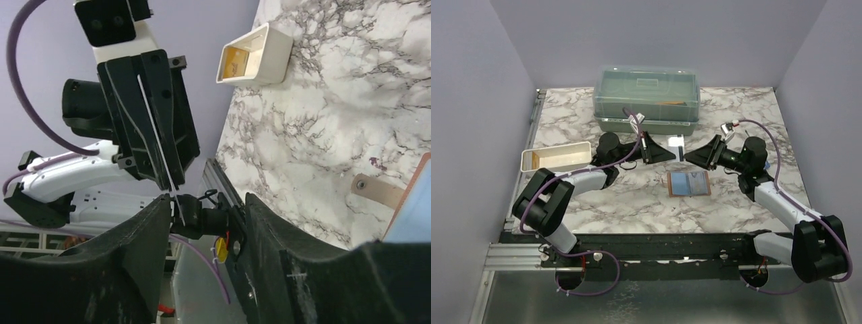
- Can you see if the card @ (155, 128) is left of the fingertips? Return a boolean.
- true
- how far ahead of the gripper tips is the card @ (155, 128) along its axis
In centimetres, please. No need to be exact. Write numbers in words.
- seven centimetres
